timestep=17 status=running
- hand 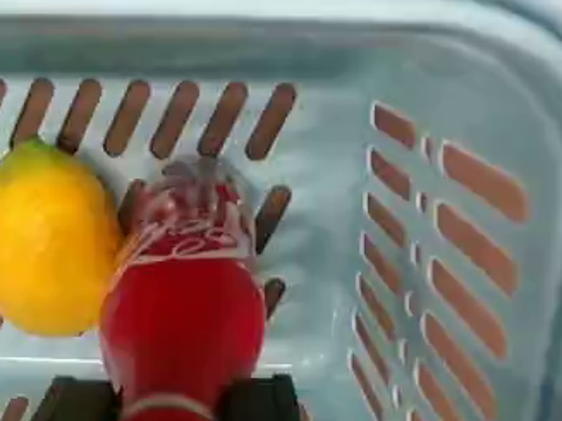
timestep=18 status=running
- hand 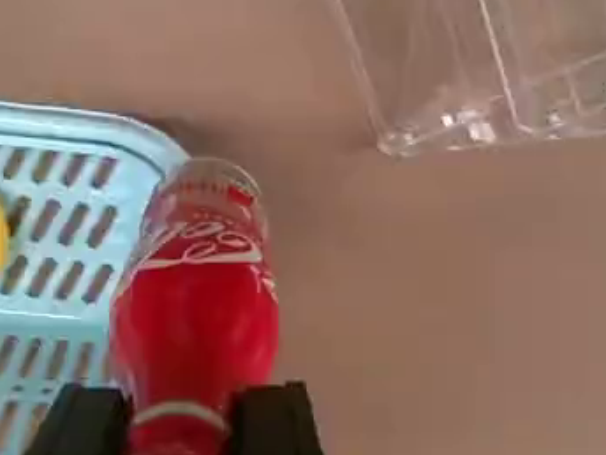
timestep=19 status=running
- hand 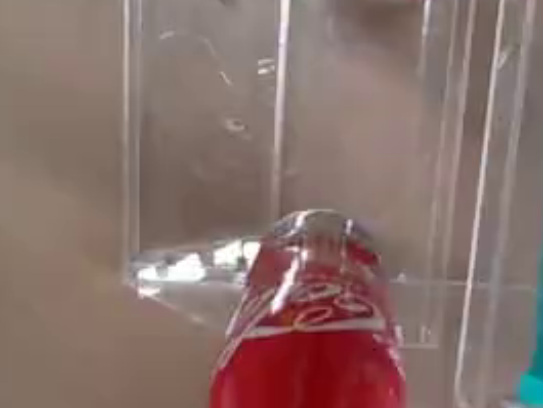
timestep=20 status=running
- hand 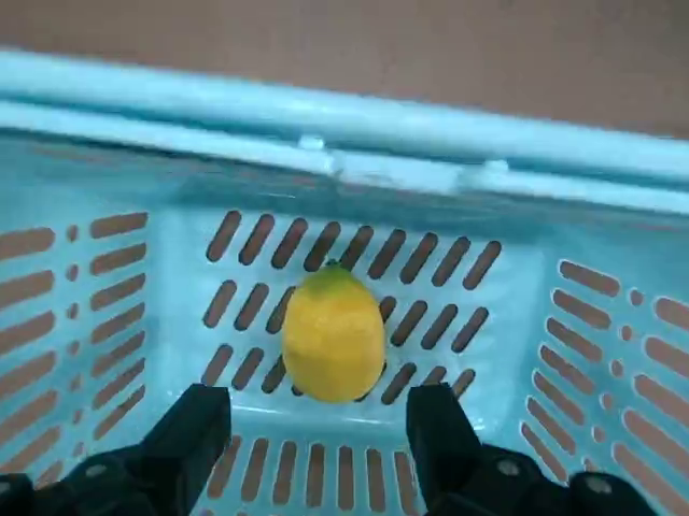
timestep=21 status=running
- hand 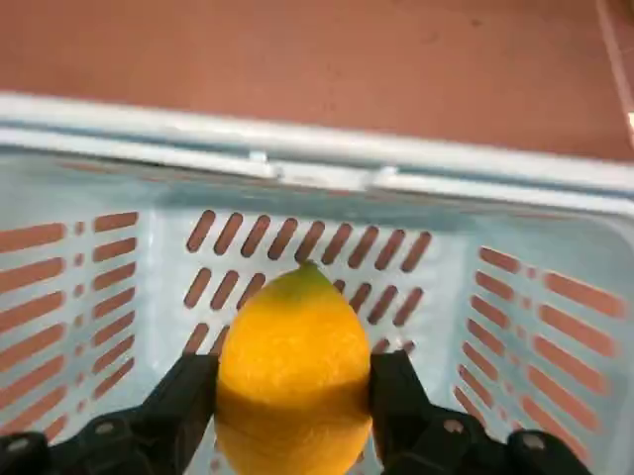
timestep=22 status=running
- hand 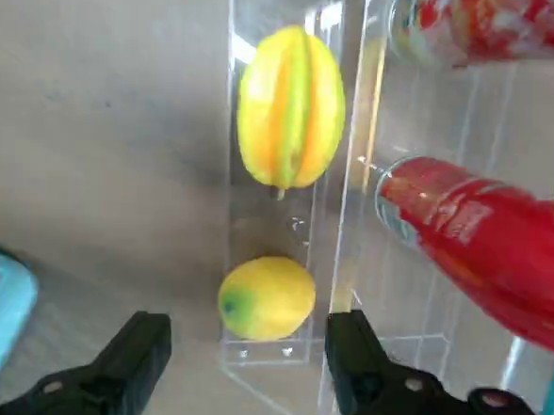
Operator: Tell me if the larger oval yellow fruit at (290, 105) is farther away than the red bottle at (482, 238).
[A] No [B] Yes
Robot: [B] Yes
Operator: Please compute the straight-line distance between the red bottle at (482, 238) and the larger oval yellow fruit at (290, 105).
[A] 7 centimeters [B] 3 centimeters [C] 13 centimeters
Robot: [C] 13 centimeters
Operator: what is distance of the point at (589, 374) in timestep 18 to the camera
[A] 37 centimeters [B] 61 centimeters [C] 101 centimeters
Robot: [B] 61 centimeters
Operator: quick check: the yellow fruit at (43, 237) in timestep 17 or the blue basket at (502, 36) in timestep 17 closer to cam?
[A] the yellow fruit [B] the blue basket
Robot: [B] the blue basket
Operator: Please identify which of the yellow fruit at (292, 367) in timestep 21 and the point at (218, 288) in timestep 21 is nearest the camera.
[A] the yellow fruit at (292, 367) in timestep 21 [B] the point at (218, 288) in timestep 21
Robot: [A] the yellow fruit at (292, 367) in timestep 21
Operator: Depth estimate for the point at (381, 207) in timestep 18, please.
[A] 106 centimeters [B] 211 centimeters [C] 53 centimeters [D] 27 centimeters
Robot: [C] 53 centimeters
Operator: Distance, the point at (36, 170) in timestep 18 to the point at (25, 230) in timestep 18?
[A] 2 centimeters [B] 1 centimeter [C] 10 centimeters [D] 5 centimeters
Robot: [D] 5 centimeters
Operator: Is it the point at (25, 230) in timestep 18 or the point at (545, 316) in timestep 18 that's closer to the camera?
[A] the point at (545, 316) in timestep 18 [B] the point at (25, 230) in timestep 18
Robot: [B] the point at (25, 230) in timestep 18
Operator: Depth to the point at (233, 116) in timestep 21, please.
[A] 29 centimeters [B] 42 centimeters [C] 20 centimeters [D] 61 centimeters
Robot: [A] 29 centimeters
